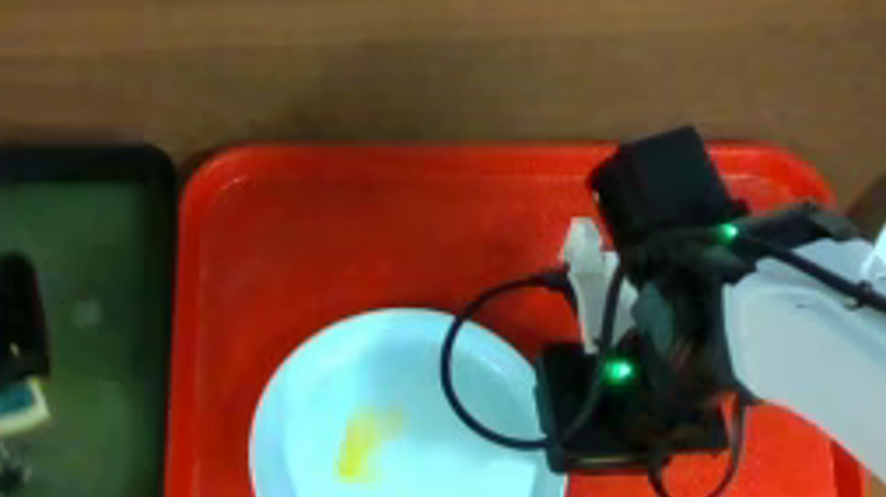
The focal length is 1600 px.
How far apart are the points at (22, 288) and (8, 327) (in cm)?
2.0
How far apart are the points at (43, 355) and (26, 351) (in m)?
0.009
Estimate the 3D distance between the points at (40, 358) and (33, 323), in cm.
1.8
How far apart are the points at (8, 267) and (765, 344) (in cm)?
37.4
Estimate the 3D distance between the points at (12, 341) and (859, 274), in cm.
40.5
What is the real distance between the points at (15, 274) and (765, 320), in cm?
37.1
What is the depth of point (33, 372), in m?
0.791
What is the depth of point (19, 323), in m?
0.794
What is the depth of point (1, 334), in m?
0.794
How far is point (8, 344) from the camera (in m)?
0.793
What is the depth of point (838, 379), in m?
0.599
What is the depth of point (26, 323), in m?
0.794
